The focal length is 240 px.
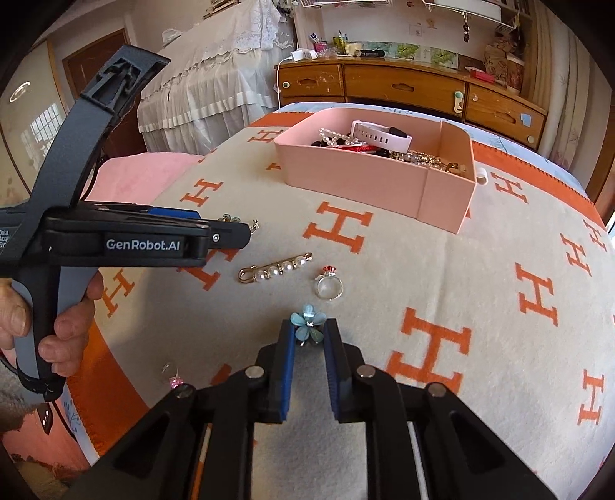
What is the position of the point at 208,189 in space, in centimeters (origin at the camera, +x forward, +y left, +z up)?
(24.8, 11.7, 8.9)

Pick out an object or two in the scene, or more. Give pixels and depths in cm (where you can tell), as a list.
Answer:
- pin (274, 267): 15.7 cm
- ring (328, 287)
- blue flower ornament (307, 324): 12.3 cm

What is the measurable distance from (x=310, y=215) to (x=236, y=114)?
3.867 ft

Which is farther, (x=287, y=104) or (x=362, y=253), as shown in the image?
(x=287, y=104)

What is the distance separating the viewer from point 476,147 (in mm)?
244

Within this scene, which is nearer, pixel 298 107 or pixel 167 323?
pixel 167 323

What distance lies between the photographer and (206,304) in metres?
0.152

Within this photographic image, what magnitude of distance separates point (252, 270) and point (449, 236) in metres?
0.151

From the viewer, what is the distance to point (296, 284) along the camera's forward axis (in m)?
0.152

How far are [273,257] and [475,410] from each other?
16.6 cm

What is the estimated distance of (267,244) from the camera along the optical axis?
0.585 feet

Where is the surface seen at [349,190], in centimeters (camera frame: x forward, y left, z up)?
(18.9, -3.5, 6.3)

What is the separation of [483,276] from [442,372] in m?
0.077

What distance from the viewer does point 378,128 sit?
231 millimetres

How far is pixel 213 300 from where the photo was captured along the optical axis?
154 millimetres

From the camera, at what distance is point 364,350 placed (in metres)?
0.120

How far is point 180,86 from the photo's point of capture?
39.62 inches

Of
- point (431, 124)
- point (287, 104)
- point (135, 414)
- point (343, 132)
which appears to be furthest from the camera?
point (287, 104)
